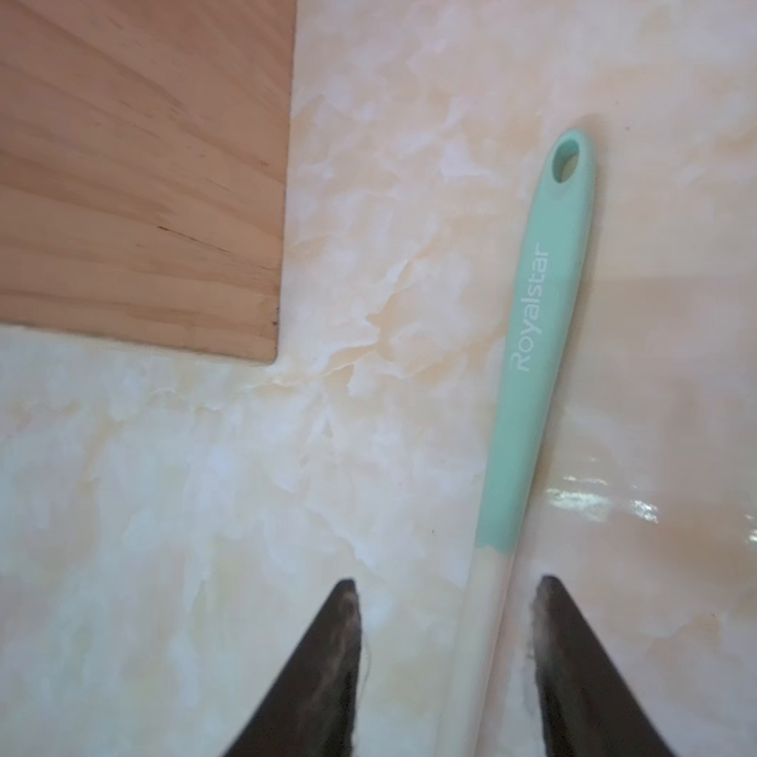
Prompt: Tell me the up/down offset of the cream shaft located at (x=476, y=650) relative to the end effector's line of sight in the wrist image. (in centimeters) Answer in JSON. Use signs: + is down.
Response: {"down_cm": 4.9}

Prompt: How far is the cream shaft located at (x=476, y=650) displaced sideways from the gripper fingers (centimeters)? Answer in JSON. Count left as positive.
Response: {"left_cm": -0.9}

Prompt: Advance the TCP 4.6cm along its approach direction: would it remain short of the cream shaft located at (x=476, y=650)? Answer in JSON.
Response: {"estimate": false}

